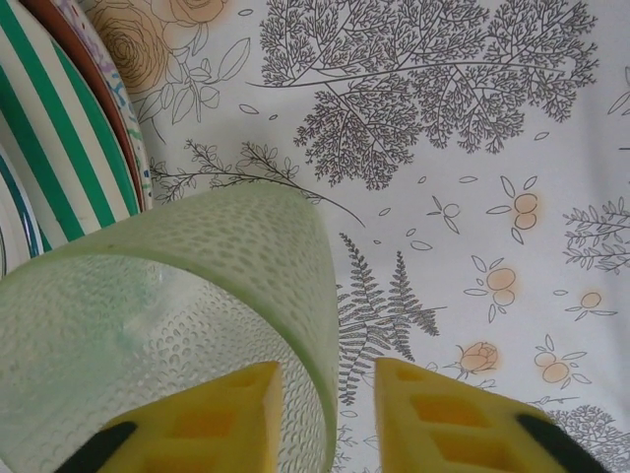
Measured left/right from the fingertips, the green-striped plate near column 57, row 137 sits 11 centimeters left.
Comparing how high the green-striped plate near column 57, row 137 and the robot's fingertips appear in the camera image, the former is higher.
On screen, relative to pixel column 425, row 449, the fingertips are higher.
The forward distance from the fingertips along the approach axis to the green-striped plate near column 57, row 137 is 10 centimeters.
